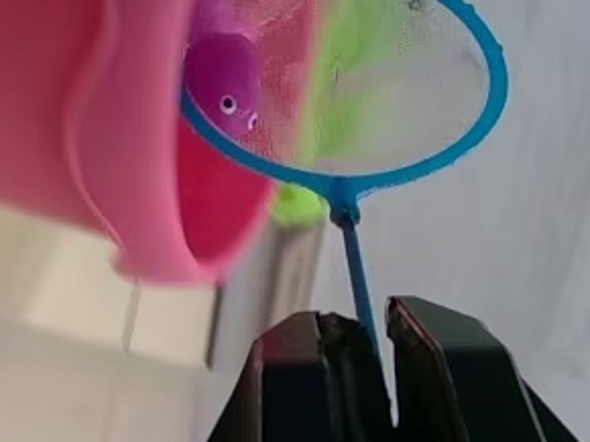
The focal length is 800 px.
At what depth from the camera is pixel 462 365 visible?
0.070 m

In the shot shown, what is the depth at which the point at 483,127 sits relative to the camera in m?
0.176

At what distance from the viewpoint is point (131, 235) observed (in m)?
0.168

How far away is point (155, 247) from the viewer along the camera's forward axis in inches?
6.78

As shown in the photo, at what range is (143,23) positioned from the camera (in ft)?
0.499

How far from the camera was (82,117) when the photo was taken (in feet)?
0.519
